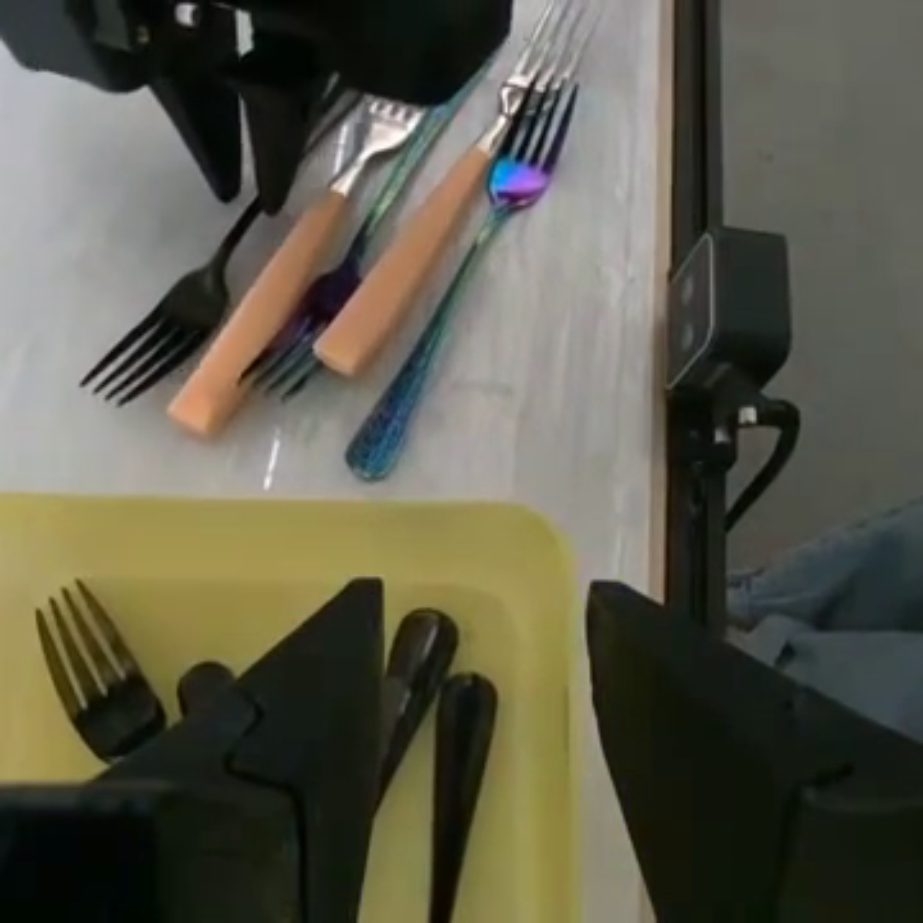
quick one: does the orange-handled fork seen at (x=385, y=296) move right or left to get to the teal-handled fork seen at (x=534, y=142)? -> right
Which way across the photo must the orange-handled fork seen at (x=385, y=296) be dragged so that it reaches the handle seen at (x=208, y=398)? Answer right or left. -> left
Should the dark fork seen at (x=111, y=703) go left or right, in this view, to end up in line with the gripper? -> right
